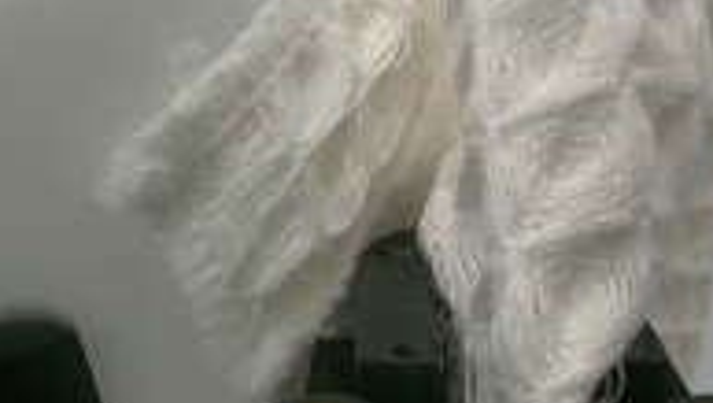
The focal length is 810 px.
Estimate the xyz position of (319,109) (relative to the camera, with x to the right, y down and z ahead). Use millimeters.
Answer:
(-4, -11, 97)

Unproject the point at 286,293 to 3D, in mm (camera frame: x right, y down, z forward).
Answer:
(-9, 12, 104)

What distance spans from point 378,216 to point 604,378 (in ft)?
0.12

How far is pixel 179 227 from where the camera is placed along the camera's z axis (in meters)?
0.10

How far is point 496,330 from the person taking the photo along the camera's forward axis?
0.08 metres

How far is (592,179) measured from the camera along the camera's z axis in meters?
0.07

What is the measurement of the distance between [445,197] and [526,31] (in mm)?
20

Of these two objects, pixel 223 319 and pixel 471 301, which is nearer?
pixel 471 301

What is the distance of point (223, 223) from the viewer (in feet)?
0.33

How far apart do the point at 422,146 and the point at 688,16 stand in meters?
0.04

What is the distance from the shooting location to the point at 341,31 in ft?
0.32

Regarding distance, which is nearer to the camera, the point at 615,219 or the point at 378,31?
the point at 615,219

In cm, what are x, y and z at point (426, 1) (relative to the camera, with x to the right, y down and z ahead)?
(0.9, -2.4, 9.8)

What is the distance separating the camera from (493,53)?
79mm

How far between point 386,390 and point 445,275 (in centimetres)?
1.6

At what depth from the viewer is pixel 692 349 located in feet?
0.32

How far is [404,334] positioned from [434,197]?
0.058ft

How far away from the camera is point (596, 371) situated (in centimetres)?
7.3

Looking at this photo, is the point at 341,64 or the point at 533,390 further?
the point at 341,64

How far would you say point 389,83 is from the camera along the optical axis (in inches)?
3.85
